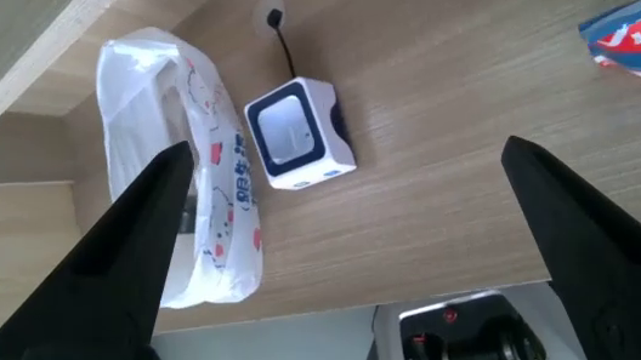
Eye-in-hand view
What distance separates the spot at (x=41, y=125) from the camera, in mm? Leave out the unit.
785
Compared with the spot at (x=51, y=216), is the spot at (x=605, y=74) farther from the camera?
No.
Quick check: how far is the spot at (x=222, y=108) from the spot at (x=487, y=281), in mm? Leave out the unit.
371
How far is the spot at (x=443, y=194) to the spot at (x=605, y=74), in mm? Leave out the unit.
174
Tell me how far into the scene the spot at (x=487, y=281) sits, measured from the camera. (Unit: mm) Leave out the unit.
396
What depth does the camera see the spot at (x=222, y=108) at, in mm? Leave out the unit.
516
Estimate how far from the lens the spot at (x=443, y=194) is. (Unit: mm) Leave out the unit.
417
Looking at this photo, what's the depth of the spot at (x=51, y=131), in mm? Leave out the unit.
799
